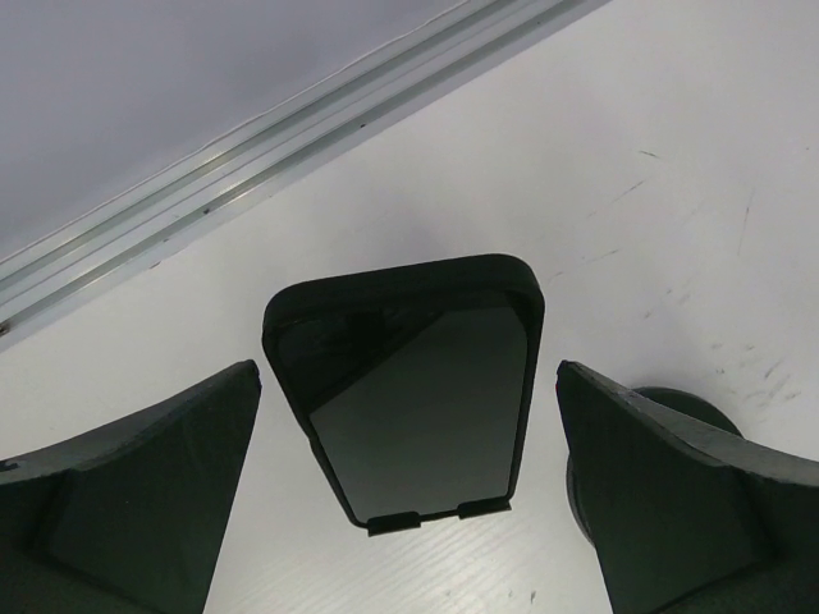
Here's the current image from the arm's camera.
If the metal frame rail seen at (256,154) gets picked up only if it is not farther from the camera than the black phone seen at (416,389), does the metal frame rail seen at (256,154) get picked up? No.
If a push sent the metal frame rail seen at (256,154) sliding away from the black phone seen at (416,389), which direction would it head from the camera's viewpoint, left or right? Left.
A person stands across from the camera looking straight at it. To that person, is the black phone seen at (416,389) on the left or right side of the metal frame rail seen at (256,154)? Left.
